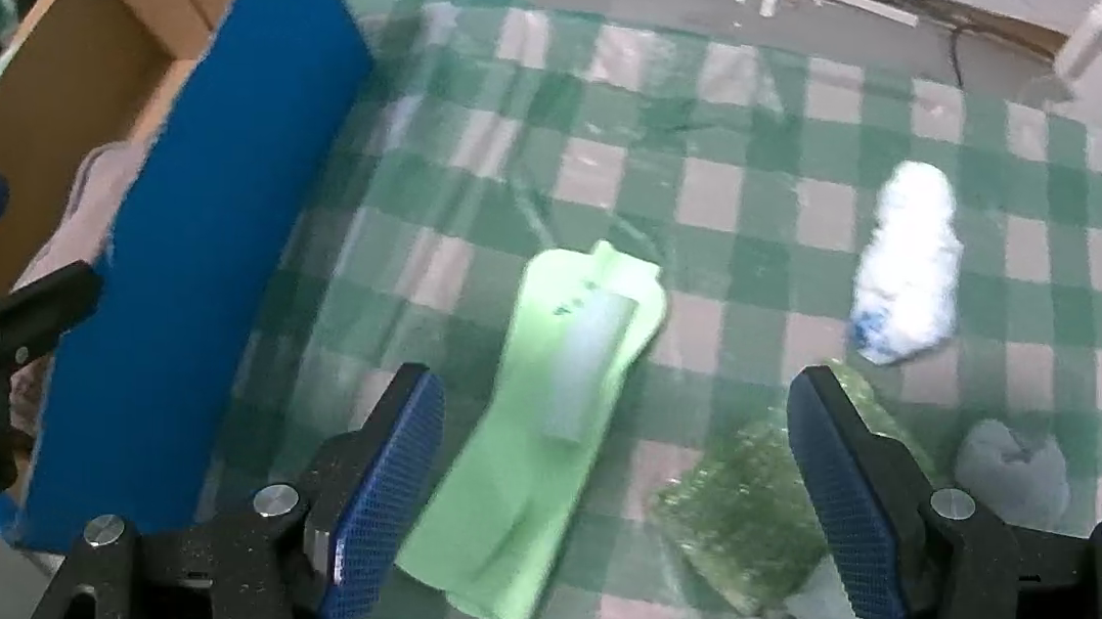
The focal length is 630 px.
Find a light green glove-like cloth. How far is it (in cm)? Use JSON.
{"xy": [541, 426], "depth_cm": 25.4}
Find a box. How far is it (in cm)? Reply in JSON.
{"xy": [204, 221], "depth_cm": 23.1}
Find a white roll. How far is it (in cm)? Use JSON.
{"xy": [910, 272], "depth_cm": 24.3}
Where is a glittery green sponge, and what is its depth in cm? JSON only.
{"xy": [746, 518], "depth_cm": 23.1}
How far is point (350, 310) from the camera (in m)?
0.27
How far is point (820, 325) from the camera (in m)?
0.28
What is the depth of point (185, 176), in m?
0.21
